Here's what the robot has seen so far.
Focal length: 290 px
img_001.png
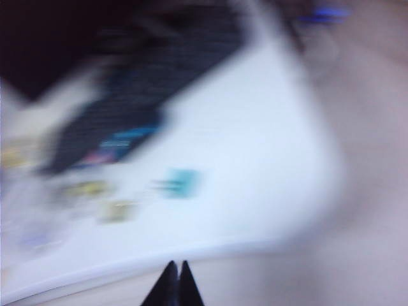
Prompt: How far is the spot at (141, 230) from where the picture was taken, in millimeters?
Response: 268 millimeters.

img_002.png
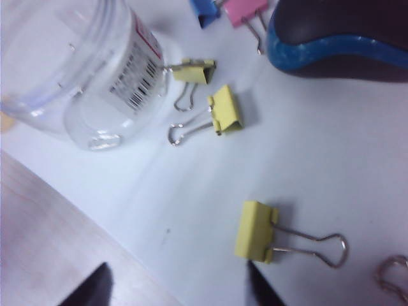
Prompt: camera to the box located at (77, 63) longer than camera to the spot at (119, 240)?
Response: No.

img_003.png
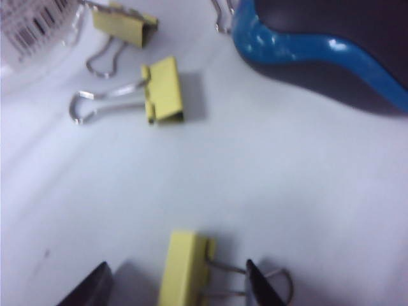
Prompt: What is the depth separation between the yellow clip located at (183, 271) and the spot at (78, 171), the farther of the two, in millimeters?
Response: 25 millimeters.

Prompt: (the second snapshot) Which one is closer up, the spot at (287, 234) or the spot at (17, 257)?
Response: The spot at (287, 234).

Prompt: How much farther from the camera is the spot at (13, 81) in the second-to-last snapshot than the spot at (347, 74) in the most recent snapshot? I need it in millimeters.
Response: 72 millimeters.

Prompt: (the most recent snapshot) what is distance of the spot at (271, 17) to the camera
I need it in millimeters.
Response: 110 millimeters.

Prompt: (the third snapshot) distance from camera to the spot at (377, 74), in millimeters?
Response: 108 millimeters.

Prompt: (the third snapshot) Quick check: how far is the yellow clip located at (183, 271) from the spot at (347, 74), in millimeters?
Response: 93 millimeters.

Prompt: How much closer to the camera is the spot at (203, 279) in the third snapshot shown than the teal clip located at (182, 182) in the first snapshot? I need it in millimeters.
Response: 170 millimeters.

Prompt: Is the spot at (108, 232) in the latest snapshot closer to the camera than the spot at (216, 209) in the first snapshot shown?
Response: Yes.

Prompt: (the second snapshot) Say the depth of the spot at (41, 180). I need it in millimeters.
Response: 222 millimeters.

